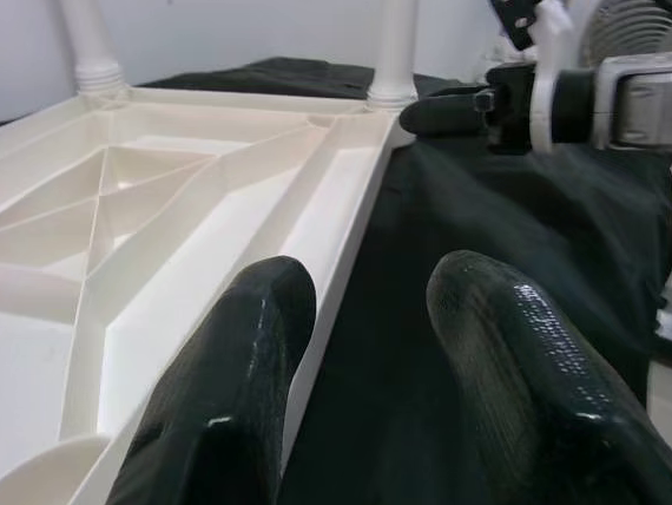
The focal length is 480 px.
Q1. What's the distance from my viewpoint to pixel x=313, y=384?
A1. 9.3 inches.

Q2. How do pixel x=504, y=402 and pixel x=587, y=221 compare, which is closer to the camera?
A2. Pixel x=504, y=402.

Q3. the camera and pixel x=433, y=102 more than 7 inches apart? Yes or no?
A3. Yes.

